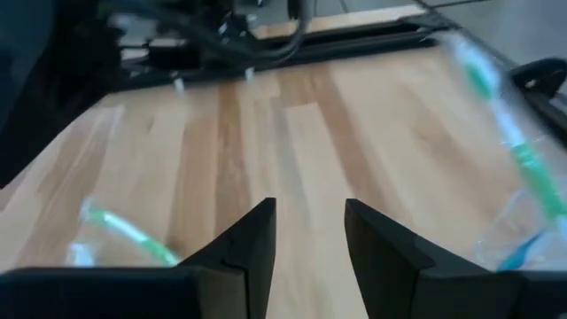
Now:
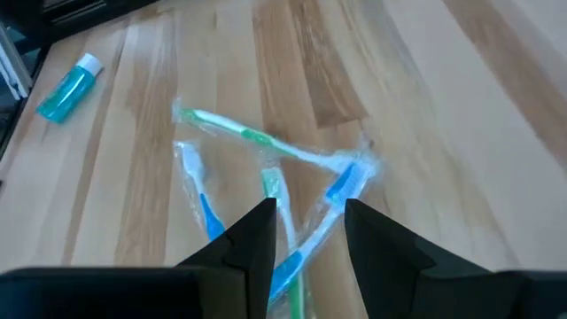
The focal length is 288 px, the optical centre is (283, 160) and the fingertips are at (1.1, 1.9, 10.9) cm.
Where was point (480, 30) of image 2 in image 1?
[356, 179]
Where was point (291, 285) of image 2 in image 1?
out of view
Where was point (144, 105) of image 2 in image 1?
[56, 196]
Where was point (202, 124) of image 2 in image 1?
[107, 227]
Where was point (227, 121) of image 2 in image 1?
[131, 229]
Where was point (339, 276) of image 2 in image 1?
out of view
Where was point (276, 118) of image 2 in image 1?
[179, 232]
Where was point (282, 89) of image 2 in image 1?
[192, 203]
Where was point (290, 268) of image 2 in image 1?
out of view
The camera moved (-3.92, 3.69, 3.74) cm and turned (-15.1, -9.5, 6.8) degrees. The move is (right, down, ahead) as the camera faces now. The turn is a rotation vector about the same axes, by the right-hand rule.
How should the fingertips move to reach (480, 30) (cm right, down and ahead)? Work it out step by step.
Match in image 1: (356, 179)
Lens distortion: small
With the camera's turn undone = (356, 179) rotated by (15.1, 9.5, -6.8) degrees = (409, 88)
Parallax in x = 409 - 480 = -71 px
Pixels from centre = 409 - 283 = 126 px
Depth = (focal length × move right - pixels from centre × move ahead) / parallax = (288 × (-3.92) - 126 × 3.74) / (-71) = (-1128.96 - 471.24) / (-71) = -1600.2 / (-71) = 22.5 cm
Right of the camera ≈ 15.6 cm
Down from the camera ≈ -10.3 cm
From the fingertips = (right, down, depth) - fingertips = (15.6, -10.3, 22.5) - (1.1, 1.9, 10.9) = (14.5, -12.2, 11.6) cm
Between the fingers? no
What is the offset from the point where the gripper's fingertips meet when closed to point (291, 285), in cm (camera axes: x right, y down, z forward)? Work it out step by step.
Match in image 1: out of view, so can't triangulate
Estimated depth ≈ 17.7 cm
Right of the camera = (x - centre x) × depth / focal length = (291 - 283) × 17.7 / 288 = 0.5 cm
Down from the camera = (y - centre y) × depth / focal length = (285 - 160) × 17.7 / 288 = 7.7 cm
From the fingertips = (right, down, depth) - fingertips = (0.5, 7.7, 17.7) - (1.1, 1.9, 10.9) = (-0.6, 5.8, 6.8) cm
Between the fingers? no
